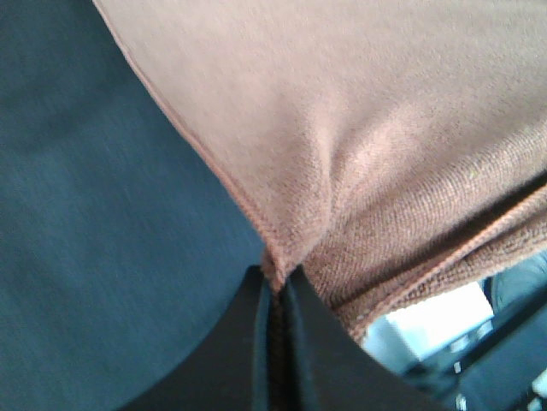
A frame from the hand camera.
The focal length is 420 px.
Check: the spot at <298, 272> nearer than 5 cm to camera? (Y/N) N
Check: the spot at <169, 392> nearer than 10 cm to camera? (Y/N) Y
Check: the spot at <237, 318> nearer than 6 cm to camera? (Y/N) N
